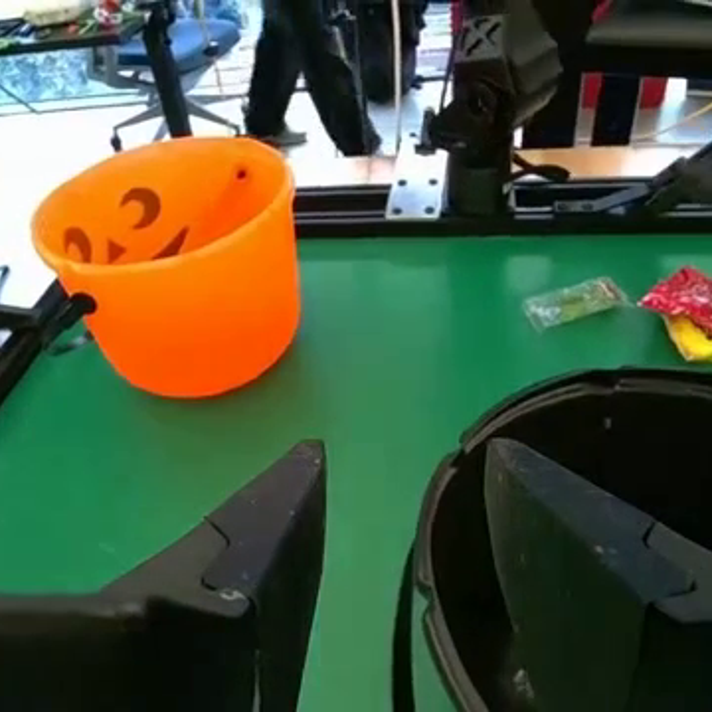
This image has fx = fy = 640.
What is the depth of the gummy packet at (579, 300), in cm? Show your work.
Physical span ≈ 7.6 cm
Opposite edges: (527, 316), (620, 288)
Apparent span = sqrt((620 - 527)^2 + (316 - 288)^2) = 97 px
Distance from the camera = focal length * physical span / apparent span = 640 * 7.6 / 97 = 50.1 cm
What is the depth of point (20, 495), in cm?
41.5
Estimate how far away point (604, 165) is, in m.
0.634
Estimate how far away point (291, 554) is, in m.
0.079
